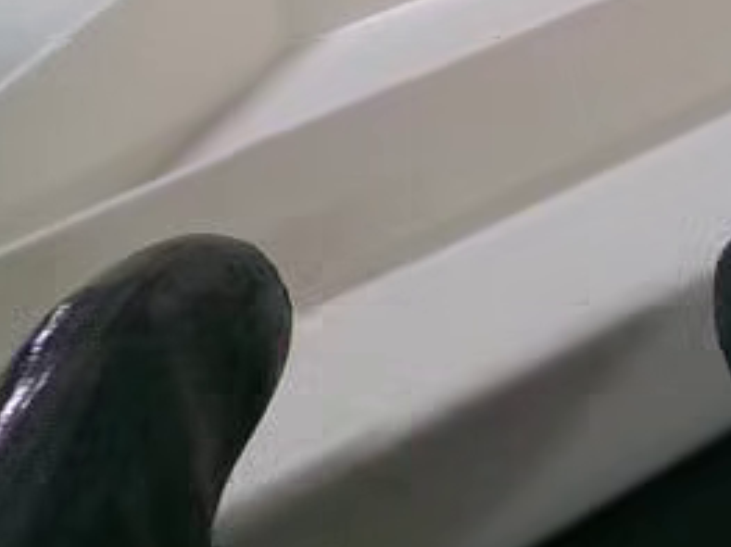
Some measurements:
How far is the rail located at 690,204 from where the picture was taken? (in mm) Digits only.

140

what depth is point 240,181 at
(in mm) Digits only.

138

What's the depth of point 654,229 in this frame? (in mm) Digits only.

140

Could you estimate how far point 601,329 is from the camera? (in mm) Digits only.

133

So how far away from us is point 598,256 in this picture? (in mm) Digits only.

138

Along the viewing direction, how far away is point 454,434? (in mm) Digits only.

130

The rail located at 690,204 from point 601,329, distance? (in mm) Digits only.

22

